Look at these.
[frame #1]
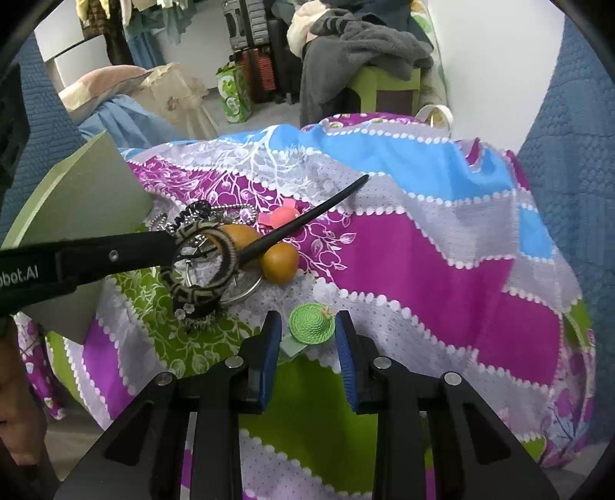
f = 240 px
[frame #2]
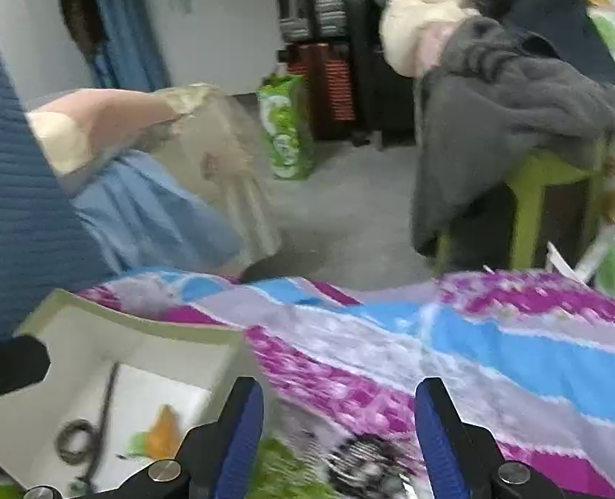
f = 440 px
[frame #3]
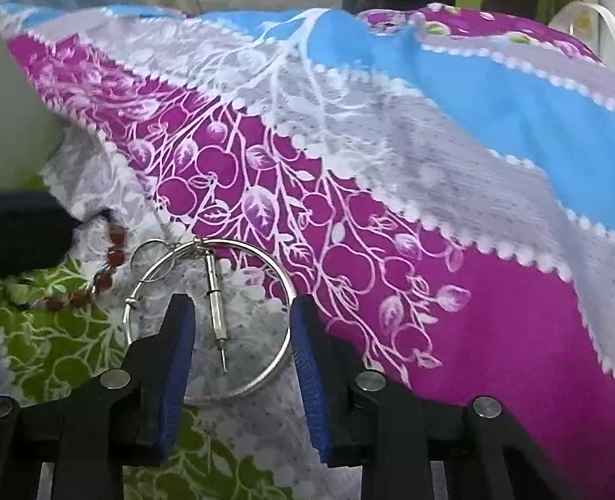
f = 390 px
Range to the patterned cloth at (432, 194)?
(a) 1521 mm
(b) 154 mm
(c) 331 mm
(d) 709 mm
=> b
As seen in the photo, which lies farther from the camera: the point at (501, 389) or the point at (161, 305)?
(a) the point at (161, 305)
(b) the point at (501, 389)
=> a
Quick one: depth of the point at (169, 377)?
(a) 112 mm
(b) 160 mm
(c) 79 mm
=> c
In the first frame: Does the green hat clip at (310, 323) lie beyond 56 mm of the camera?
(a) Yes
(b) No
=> a
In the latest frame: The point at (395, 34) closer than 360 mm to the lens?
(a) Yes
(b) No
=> a
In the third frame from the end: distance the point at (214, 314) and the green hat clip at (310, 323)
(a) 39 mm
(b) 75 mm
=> b
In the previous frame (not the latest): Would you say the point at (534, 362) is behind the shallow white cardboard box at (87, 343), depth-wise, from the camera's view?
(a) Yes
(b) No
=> b
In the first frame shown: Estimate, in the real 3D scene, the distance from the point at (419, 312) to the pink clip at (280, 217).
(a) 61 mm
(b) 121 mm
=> b
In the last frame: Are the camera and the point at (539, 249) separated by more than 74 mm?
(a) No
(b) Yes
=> b
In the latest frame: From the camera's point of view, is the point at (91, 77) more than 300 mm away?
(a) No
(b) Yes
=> a
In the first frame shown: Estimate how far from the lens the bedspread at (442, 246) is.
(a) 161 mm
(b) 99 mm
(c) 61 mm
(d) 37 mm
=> a
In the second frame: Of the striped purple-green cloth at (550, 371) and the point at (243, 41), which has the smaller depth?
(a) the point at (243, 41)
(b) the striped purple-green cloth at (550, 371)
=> b
